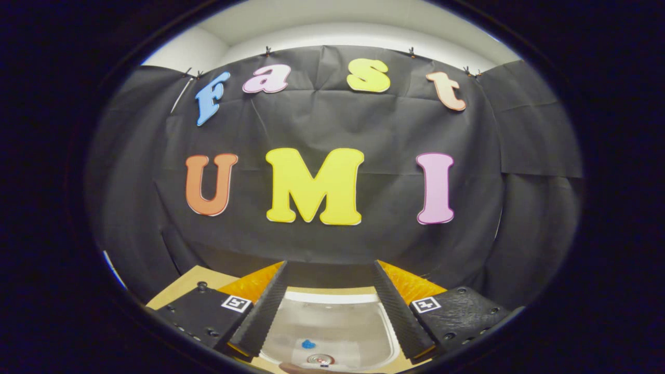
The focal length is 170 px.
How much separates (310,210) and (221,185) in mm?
390

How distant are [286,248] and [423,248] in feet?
1.80

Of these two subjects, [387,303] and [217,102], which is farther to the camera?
[217,102]

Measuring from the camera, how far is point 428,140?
1.789 ft

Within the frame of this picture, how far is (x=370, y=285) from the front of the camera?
0.62 metres

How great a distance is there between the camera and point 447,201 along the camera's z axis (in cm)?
53.5

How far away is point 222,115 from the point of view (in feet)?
1.80

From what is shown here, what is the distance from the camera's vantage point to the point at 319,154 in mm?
564

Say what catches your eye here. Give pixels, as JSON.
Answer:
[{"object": "pop can", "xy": [319, 358]}]

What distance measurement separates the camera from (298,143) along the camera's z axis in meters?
0.56

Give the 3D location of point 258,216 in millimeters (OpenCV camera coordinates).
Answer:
(-287, 111, 580)

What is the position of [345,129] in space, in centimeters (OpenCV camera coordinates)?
(4.3, -25.6, 56.5)

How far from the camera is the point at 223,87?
1.773ft

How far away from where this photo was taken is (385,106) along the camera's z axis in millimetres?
556

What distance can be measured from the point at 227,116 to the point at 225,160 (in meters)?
0.24

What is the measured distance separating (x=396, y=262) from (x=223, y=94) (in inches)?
46.46
